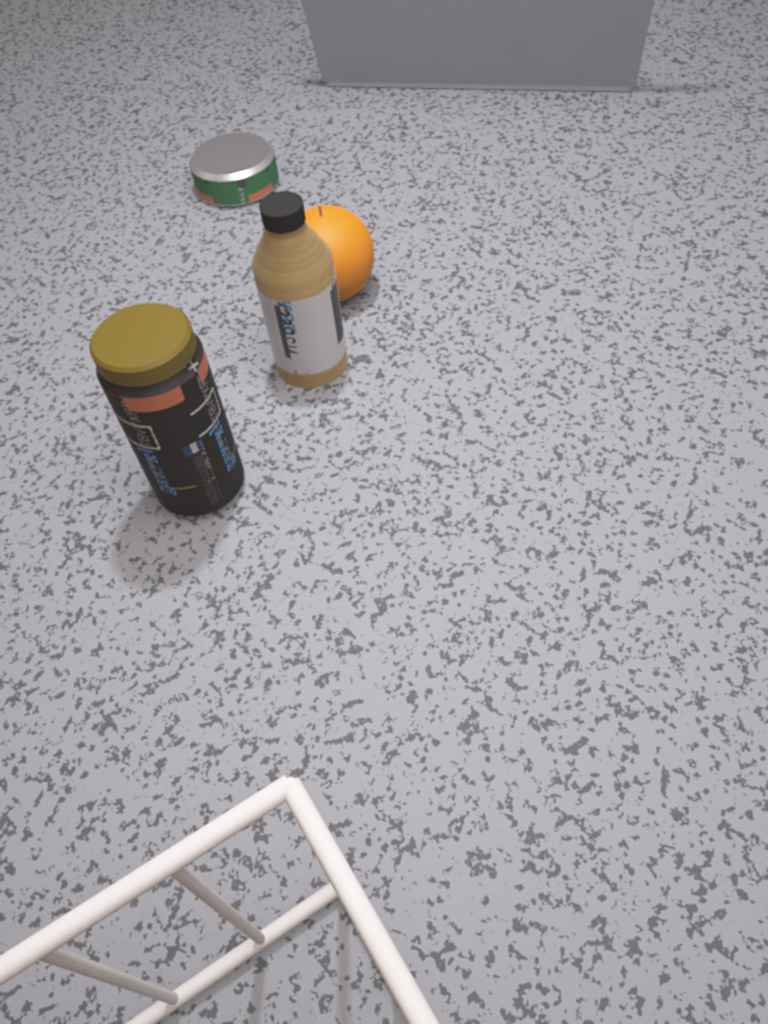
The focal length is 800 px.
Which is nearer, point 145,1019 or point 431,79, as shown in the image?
point 145,1019

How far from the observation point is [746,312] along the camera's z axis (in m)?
0.648

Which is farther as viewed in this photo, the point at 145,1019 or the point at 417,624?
the point at 417,624

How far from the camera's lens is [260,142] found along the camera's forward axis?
79.4 centimetres

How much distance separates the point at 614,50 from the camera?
0.819m

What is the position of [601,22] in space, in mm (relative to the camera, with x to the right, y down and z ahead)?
(215, -484, 789)

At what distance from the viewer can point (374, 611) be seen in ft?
1.671

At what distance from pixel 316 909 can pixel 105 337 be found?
336 millimetres

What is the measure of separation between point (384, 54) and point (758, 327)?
51.4cm

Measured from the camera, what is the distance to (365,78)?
90.4cm

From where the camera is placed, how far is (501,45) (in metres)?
0.833

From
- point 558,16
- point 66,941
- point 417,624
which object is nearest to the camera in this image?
point 66,941

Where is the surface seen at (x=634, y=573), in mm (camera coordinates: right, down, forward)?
(161, 39, 512)

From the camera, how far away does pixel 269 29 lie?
102.7 centimetres

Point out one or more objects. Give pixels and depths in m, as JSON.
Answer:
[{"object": "laptop", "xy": [480, 43], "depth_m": 0.834}, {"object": "bottle", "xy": [298, 294], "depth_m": 0.560}]

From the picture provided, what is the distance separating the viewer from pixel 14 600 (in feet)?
1.753

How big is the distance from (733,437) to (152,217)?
0.580m

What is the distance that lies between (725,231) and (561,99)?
0.908 ft
